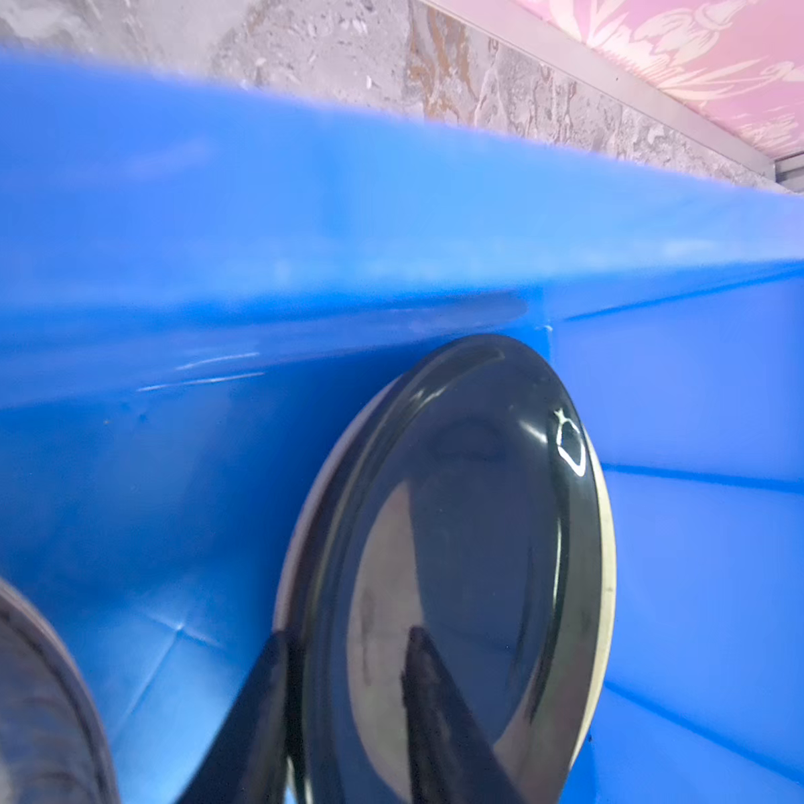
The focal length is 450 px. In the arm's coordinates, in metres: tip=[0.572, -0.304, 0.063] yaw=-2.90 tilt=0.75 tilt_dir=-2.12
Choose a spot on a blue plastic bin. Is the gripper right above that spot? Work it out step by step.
Blue plastic bin: pixel (84, 423)
Where the gripper would land: (336, 648)
Error right in the picture ≈ -0.045 m
Error up in the picture ≈ 0.045 m
Picture right, in the arm's axes = (cos(yaw), sin(yaw)) = (cos(-2.90), sin(-2.90)) = (-0.971, -0.239)
Picture up, in the arm's axes = (-sin(yaw), cos(yaw)) = (0.239, -0.971)
Move = error right × picture right + error up × picture up = -0.045 × (-0.971, -0.239) + 0.045 × (0.239, -0.971) = (0.054, -0.033) m
New position = tip + move = (0.572, -0.304) + (0.054, -0.033) = (0.626, -0.337) m
Distance to move = √(0.054² + (-0.033)²) = 0.063 m
Lined up (within 0.02 m)? 0.063 ≥ 0.02, so no
